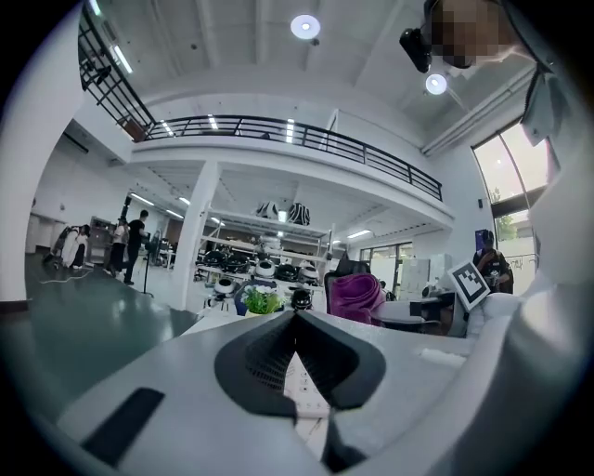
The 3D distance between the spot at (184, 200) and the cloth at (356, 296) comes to 4.80 m.
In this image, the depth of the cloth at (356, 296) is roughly 0.18 m.
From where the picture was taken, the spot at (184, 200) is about 3.42 m away.
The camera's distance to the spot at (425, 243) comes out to 3.10 m.
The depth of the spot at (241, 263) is 1.93 m.
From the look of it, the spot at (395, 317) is 0.15 m from the camera.
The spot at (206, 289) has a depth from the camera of 2.03 m.
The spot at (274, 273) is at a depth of 2.07 m.
